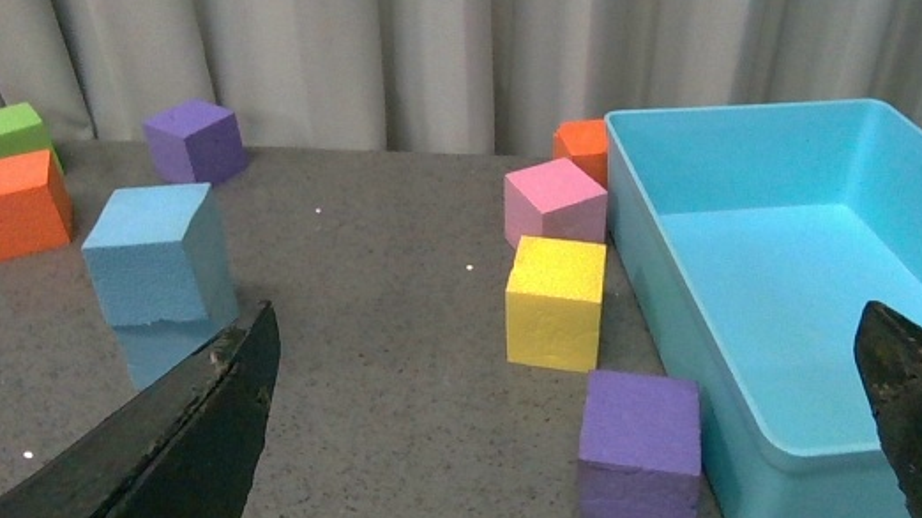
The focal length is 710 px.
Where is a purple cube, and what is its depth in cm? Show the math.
Pixel: (640, 455)
Endpoints: (578, 454), (701, 465)
Apparent size = √((701 - 578)² + (465 - 454)²) = 123 px
True size ≈ 5.8 cm
Depth = focal length · true size / apparent size = 710 · 5.8 / 123 = 33.5 cm
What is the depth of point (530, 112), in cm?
73.4
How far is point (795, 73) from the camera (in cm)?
71.5
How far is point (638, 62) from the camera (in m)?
0.73
